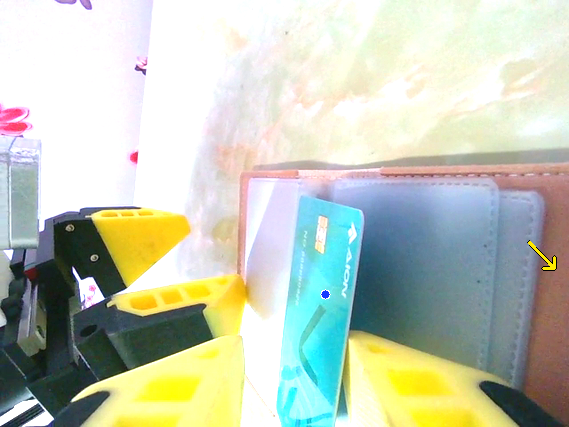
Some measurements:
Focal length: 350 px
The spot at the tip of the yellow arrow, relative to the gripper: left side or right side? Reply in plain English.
Hmm, right.
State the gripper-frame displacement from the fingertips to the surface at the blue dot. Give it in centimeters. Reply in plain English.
It needs 0.9 cm right, 1.3 cm up and 0.7 cm forward.
